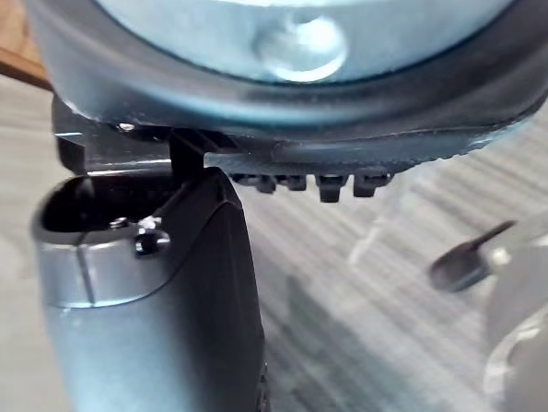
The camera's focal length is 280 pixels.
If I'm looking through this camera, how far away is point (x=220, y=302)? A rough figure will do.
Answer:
approx. 0.06 m
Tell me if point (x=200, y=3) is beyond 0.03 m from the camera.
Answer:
yes
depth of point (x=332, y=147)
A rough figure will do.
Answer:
approx. 0.07 m
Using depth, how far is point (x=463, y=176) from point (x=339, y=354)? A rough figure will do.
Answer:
approx. 0.44 m
